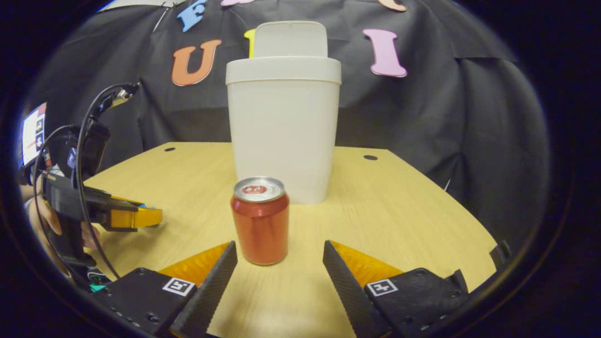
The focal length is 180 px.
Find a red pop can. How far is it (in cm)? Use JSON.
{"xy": [260, 199], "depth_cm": 17.2}
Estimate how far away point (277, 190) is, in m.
0.190
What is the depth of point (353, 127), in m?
0.707
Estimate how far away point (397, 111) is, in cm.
62.7
